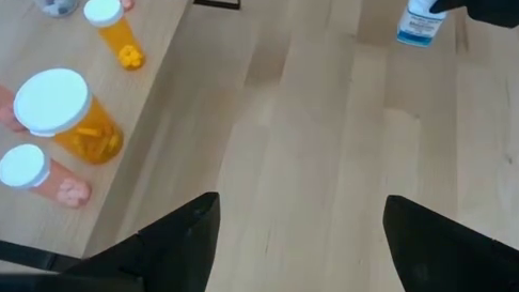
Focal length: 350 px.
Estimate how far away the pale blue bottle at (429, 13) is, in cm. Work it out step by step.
Actual span ≈ 5.0 cm
Edges: (407, 5), (445, 20)
Span in the image = √((445 - 407)² + (20 - 5)²) = 41 px
Depth = focal length · actual span / span in the image = 350 · 5.0 / 41 = 42.7 cm
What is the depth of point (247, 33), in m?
0.51
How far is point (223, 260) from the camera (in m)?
0.39
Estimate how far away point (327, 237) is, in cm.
39.1
